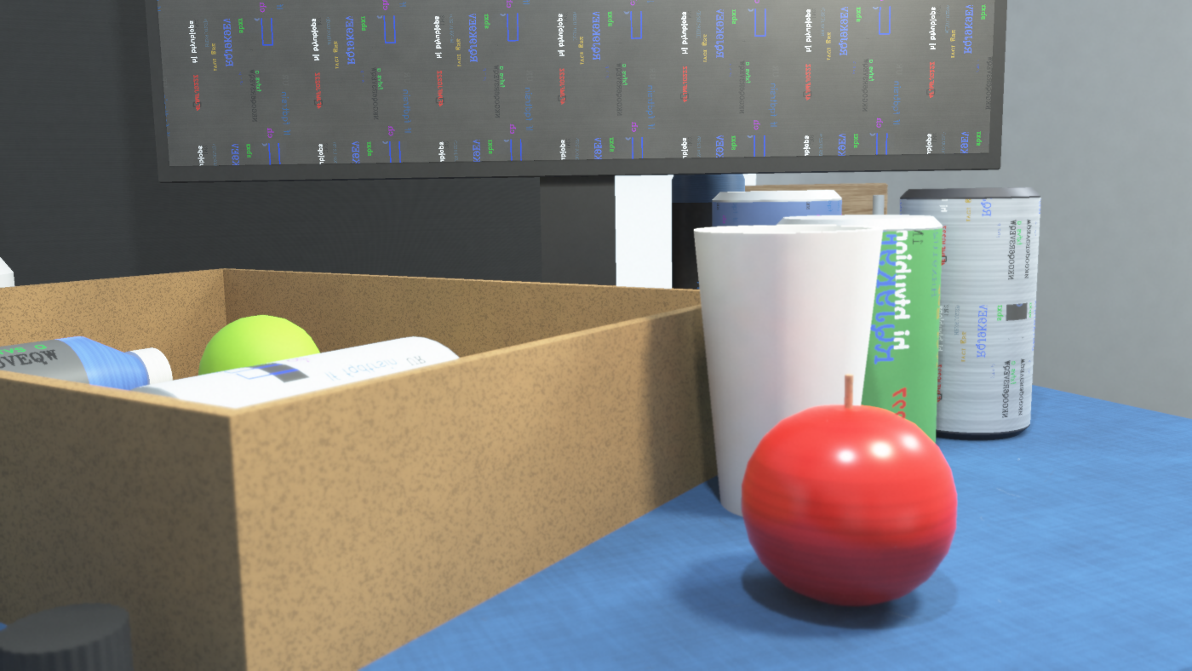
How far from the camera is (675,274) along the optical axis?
85.8cm

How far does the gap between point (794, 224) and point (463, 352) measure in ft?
0.71

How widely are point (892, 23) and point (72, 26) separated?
787 mm

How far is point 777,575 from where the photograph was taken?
297 millimetres

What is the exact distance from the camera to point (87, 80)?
1012 millimetres

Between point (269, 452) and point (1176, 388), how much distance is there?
4022 mm

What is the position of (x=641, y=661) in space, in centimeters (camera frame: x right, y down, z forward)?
(1.2, 8.7, 26.9)

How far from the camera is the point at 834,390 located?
36.8cm

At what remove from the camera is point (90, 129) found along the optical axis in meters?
1.02

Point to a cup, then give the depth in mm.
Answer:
[781, 328], 360 mm

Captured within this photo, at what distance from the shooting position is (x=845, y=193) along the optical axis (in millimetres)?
2568

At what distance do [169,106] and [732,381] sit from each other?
1.744ft

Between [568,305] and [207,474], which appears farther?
[568,305]

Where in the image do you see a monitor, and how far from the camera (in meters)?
(572, 94), 0.720 meters

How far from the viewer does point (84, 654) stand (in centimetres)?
21.1

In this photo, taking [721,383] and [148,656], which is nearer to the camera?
[148,656]

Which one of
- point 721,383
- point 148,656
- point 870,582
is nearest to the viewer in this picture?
point 148,656

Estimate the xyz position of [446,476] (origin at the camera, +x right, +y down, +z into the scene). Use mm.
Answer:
(-43, 41, 291)

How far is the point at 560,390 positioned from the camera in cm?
33.7
